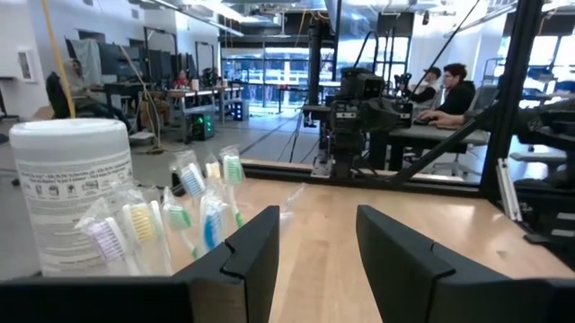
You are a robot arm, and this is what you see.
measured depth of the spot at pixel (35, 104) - 16.0 feet
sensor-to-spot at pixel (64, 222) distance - 1.0 feet
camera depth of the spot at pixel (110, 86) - 12.8 feet
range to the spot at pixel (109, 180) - 1.0 feet
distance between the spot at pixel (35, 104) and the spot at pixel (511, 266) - 21.4 feet
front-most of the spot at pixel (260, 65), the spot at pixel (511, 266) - the spot at pixel (511, 266)
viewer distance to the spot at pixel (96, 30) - 15.1 feet
